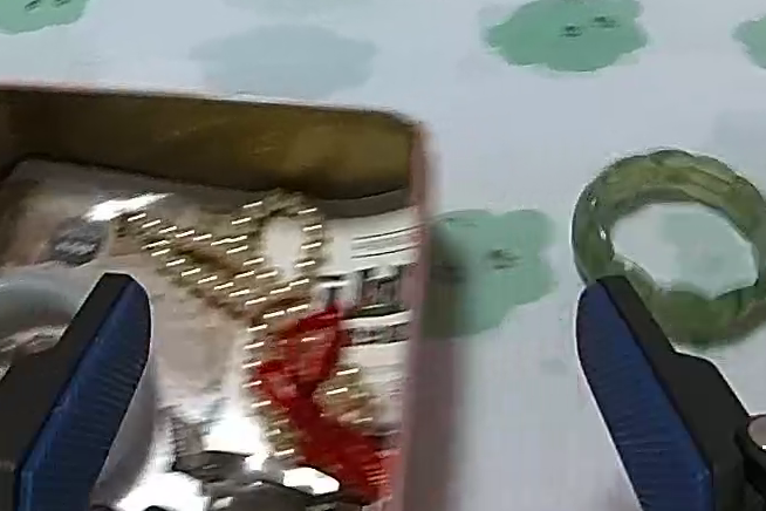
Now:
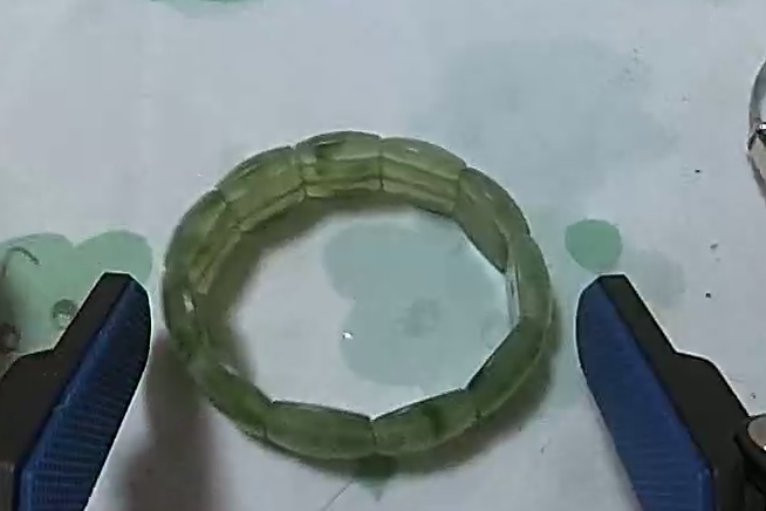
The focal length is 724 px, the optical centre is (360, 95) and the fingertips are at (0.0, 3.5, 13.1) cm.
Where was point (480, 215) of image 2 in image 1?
[743, 203]
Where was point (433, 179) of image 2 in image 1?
[718, 183]
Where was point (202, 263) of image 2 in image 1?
[592, 223]
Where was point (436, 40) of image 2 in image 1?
[706, 105]
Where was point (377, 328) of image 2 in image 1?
[692, 265]
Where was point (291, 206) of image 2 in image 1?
[633, 195]
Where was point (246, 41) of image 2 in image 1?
[590, 96]
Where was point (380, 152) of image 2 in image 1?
[690, 163]
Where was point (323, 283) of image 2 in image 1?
[656, 237]
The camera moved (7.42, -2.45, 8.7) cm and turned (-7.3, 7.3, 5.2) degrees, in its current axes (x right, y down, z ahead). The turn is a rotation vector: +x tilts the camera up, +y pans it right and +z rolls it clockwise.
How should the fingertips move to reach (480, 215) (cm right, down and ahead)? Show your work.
Same point in image 1: (743, 203)
Lens distortion: too large to triangulate
Depth by eye ≈ 12.8 cm
Right of the camera = (x - centre x) * depth / focal length = (480 - 360) * 12.8 / 724 = 2.1 cm
Down from the camera = (y - centre y) * depth / focal length = (215 - 95) * 12.8 / 724 = 2.1 cm
From the fingertips = (right, down, depth) - fingertips = (2.1, 2.1, 12.8) - (0.0, 3.5, 13.1) = (2.1, -1.4, -0.3) cm
Is that point where the fingertips would close? maybe
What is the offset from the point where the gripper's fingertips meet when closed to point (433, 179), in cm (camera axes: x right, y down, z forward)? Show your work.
Same point in image 1: (718, 183)
Lens distortion: too large to triangulate
Depth by eye ≈ 13.2 cm
Right of the camera = (x - centre x) * depth / focal length = (433 - 360) * 13.2 / 724 = 1.3 cm
Down from the camera = (y - centre y) * depth / focal length = (179 - 95) * 13.2 / 724 = 1.5 cm
From the fingertips = (right, down, depth) - fingertips = (1.3, 1.5, 13.2) - (0.0, 3.5, 13.1) = (1.3, -2.0, 0.1) cm
Is that point where the fingertips would close? no
